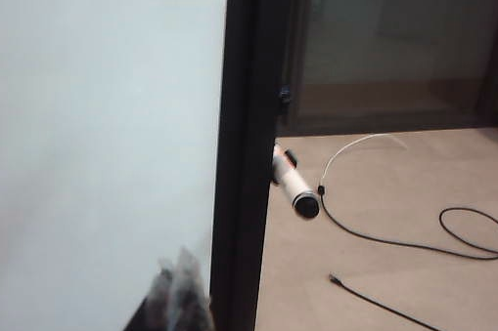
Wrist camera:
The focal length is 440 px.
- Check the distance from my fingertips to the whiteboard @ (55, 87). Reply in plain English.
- Straight-line range from the fingertips to the whiteboard @ (55, 87): 200 millimeters.
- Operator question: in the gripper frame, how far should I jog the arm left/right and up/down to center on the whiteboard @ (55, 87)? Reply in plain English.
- To center the whiteboard @ (55, 87) on the tool axis, the gripper moves 92 millimeters to the left and 49 millimeters down.
